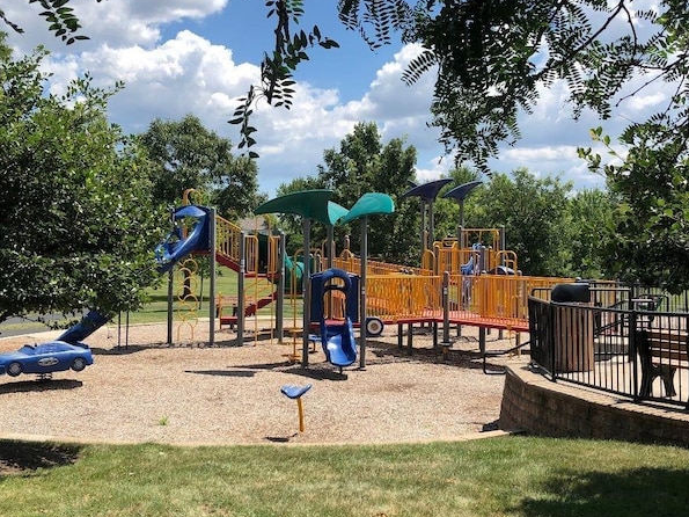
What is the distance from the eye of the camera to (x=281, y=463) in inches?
270

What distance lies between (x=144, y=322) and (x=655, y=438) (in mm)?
19144

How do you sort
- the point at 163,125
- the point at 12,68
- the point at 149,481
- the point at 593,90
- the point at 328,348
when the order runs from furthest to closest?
the point at 163,125, the point at 328,348, the point at 12,68, the point at 149,481, the point at 593,90

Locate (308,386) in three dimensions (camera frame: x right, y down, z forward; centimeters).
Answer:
(-48, 173, 957)

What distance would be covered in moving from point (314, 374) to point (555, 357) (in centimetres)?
595

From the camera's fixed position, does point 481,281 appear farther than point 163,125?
No

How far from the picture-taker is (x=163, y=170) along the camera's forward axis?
37.6 meters

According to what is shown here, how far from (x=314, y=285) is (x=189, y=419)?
18.9 ft

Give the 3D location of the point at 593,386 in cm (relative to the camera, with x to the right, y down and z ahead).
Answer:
(284, 146, 809)

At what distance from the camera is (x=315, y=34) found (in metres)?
1.11

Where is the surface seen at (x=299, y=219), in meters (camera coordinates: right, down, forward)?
(-3.15, -2.71, 49.48)

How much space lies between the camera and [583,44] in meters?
2.41

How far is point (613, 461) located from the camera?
20.8 ft

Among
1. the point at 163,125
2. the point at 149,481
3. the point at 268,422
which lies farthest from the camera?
the point at 163,125

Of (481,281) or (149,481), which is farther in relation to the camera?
(481,281)

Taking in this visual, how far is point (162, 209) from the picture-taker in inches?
326

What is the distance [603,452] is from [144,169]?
21.0ft

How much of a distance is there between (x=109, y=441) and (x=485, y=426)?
4.90 meters

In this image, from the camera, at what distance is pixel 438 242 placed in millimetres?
19759

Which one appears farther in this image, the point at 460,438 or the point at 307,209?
the point at 307,209

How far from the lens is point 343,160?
124ft

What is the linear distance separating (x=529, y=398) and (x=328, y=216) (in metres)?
7.92

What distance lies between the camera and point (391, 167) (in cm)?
3409
